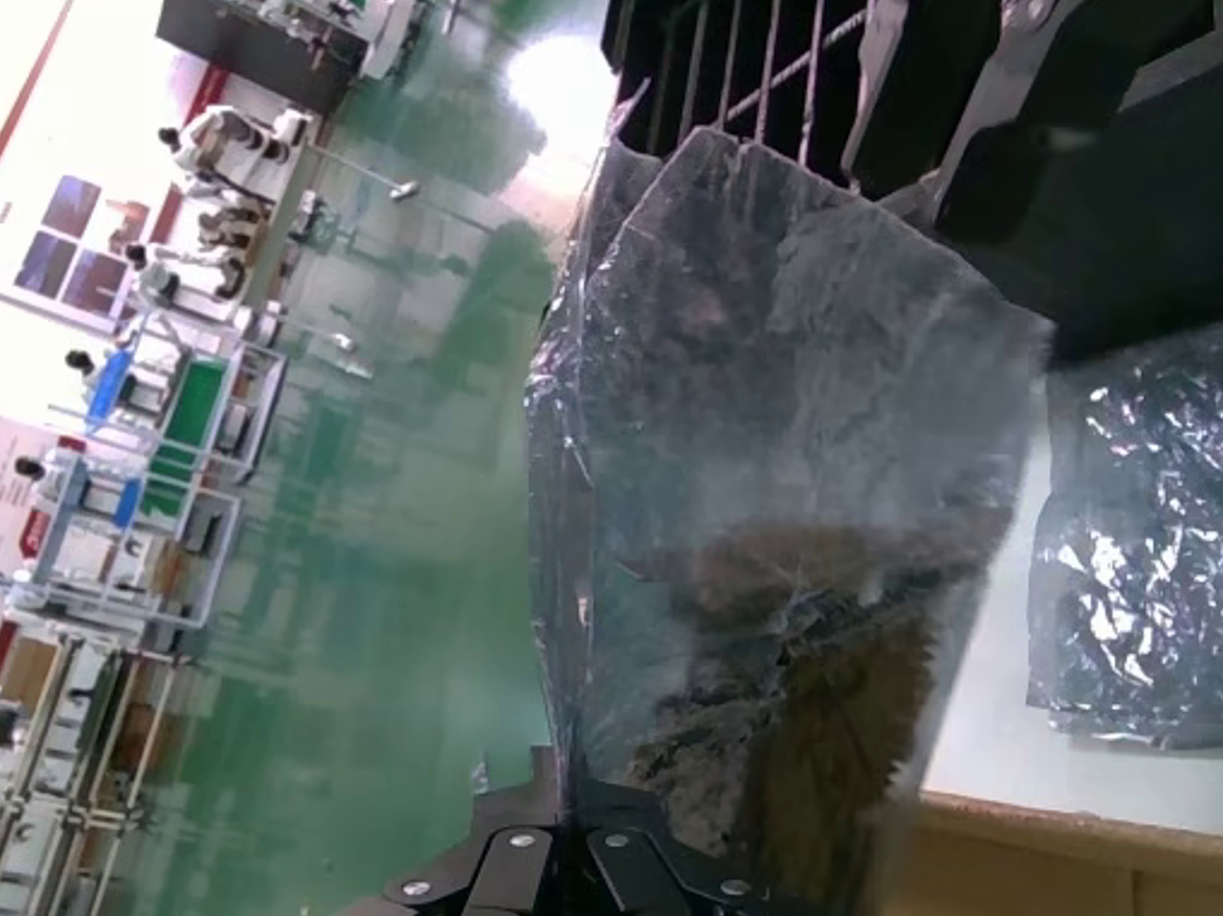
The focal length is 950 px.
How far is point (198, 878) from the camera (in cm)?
442.1
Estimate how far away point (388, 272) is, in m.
5.14
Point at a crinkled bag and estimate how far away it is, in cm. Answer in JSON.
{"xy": [1178, 534], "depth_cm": 35.8}
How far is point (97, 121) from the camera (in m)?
7.10
